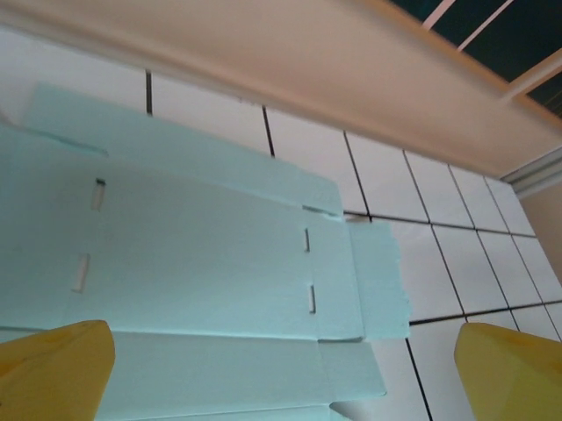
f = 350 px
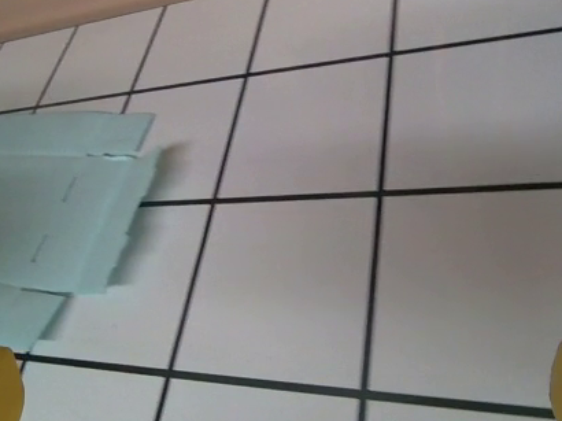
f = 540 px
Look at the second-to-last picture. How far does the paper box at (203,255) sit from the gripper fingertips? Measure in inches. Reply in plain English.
Distance from the claw tips to the paper box at (203,255) is estimated at 5.1 inches.
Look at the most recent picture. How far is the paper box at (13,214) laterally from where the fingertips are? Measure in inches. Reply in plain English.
Laterally, the paper box at (13,214) lies away from the gripper tips by 7.5 inches to the left.
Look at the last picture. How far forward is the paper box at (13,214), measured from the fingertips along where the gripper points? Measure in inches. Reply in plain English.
For the fingertips to be even with the paper box at (13,214), the arm must advance 10.5 inches.
